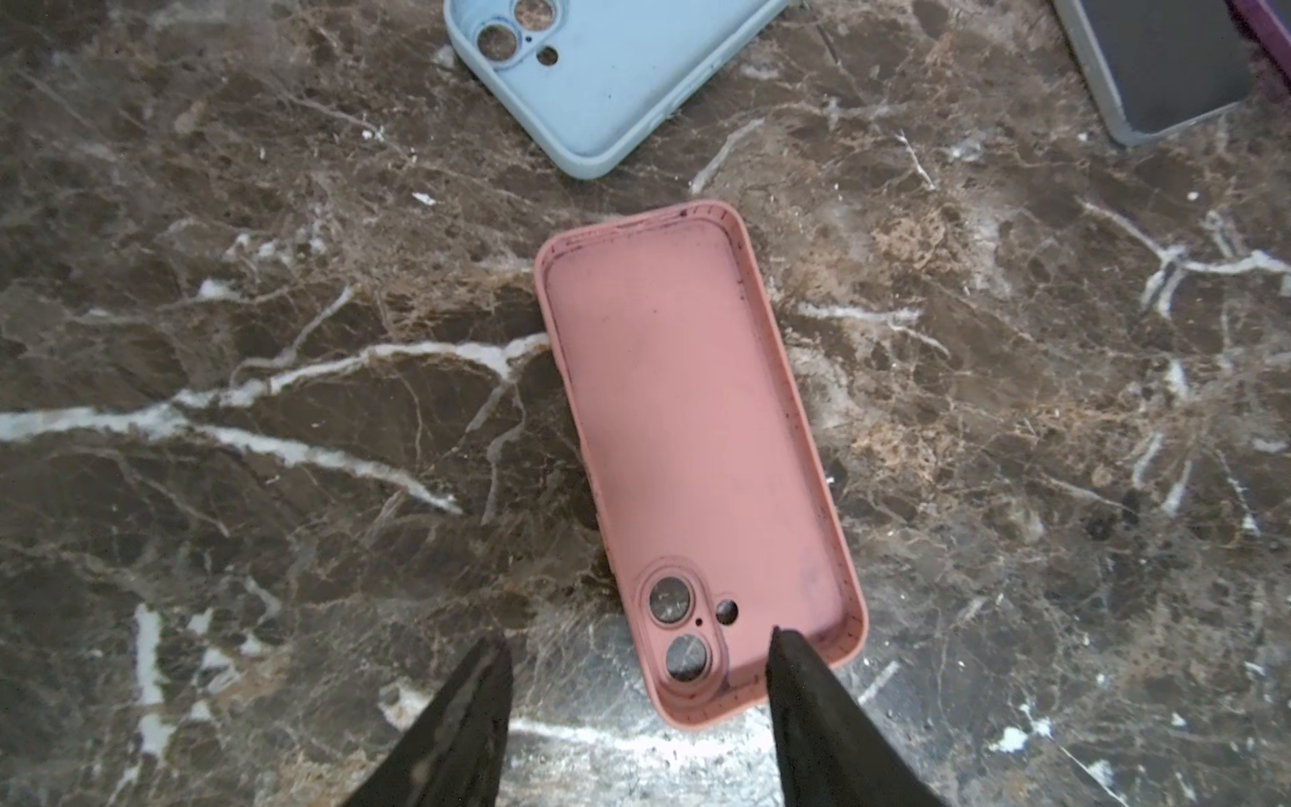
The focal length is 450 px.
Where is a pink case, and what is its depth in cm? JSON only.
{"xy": [684, 419], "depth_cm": 15.4}
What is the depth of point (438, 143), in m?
0.156
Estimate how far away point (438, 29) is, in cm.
16.0
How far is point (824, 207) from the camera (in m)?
0.171
